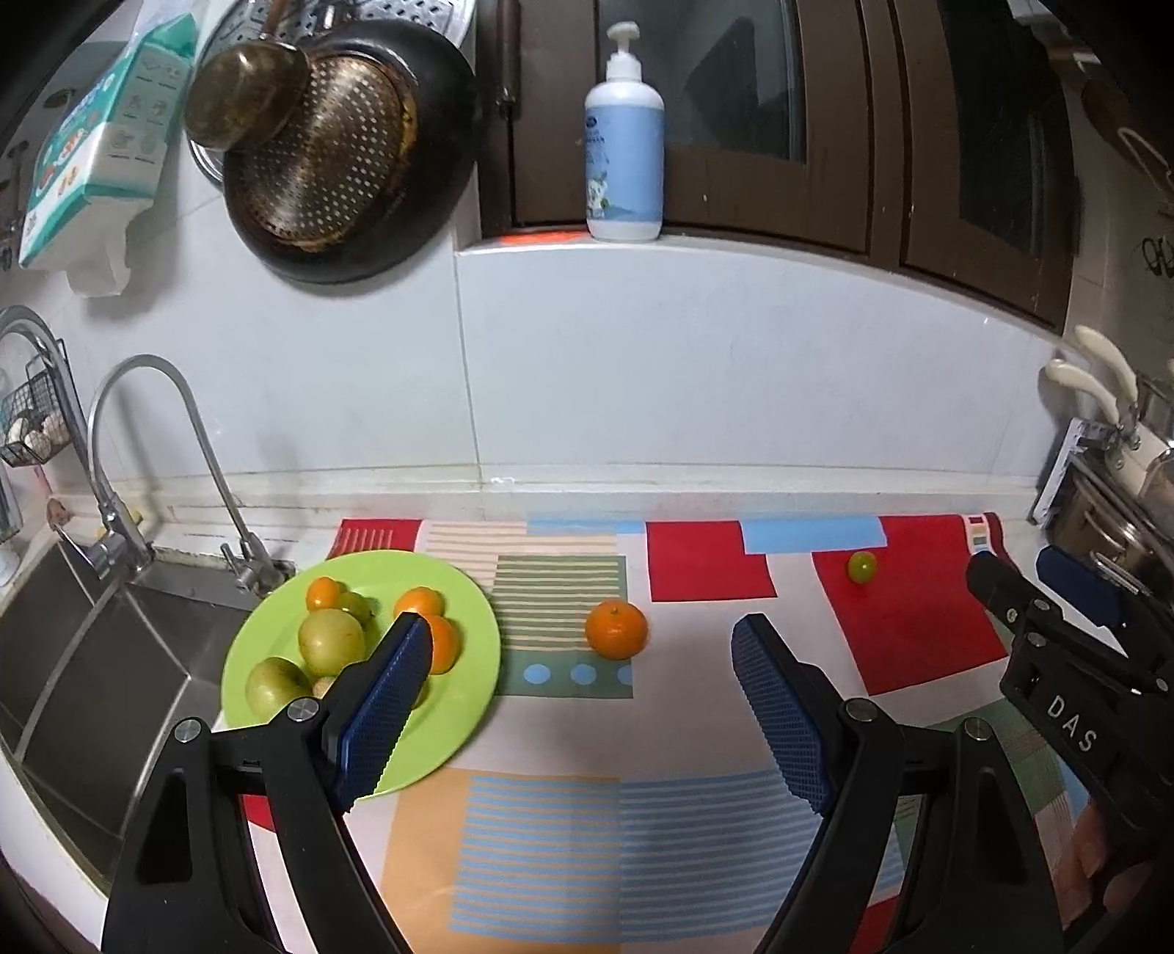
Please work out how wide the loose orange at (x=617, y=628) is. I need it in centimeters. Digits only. 4.4
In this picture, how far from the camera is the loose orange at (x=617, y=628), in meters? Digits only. 0.284
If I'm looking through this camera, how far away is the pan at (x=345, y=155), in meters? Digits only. 0.203
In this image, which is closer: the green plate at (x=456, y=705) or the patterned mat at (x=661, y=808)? patterned mat
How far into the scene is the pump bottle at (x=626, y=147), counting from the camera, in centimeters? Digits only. 24.7
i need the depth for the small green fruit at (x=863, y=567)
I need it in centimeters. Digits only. 33.0
